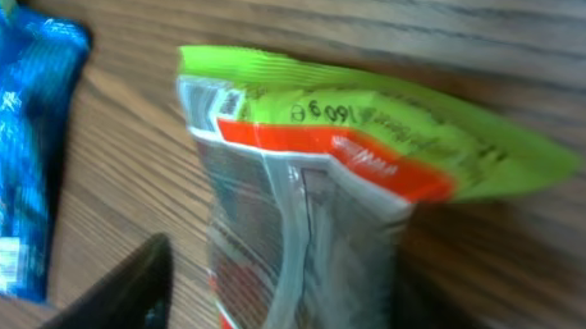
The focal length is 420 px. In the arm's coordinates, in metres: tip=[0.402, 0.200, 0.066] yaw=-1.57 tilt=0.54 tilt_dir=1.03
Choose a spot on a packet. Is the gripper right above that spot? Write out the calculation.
Packet: pixel (332, 170)
Going straight down, the gripper lands at: (352, 168)
Gap right in the image ~ 0.005 m, after correcting for the viewing angle (in raw pixels, the point is left of the landing spot)
Gap up in the image ~ 0.011 m
Image right, in the arm's axes = (cos(yaw), sin(yaw)) = (cos(-1.57), sin(-1.57)) = (0.001, -1.000)
Image up, in the arm's axes = (-sin(yaw), cos(yaw)) = (1.000, 0.001)
Move = gap right * image right + gap up * image up = 0.005 * (0.001, -1.000) + 0.011 * (1.000, 0.001) = (0.011, -0.005) m
Target = tip + move = (0.402, 0.200) + (0.011, -0.005) = (0.413, 0.195) m
Length of the move = sqrt(0.011**2 + (-0.005)**2) = 0.012 m
Lined up (within 0.02 m)? 0.012 < 0.02, so yes
